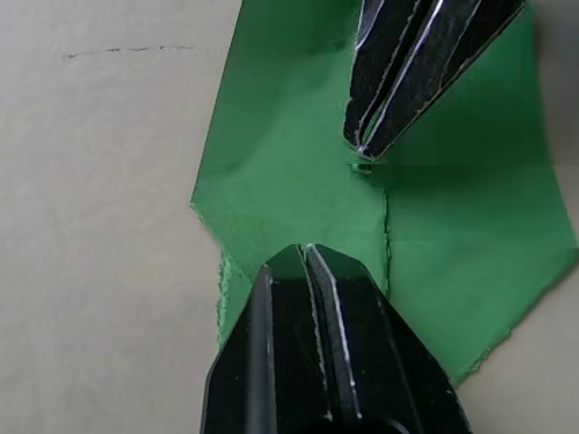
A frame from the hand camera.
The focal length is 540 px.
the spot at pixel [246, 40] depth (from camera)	13 cm
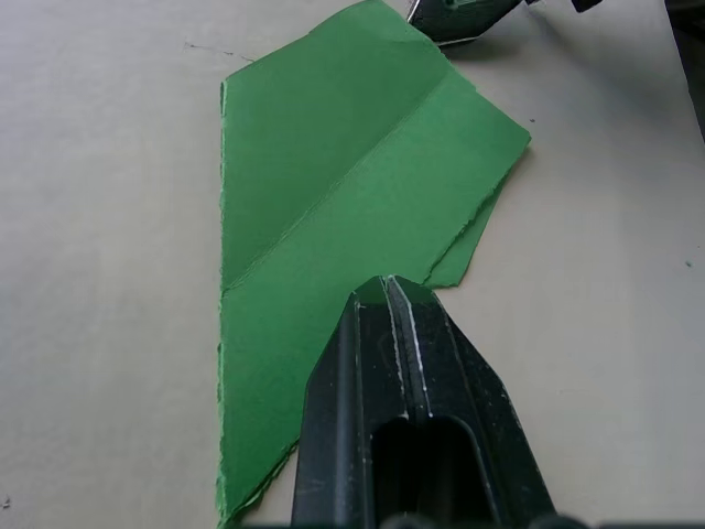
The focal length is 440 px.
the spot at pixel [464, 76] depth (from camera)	16 cm
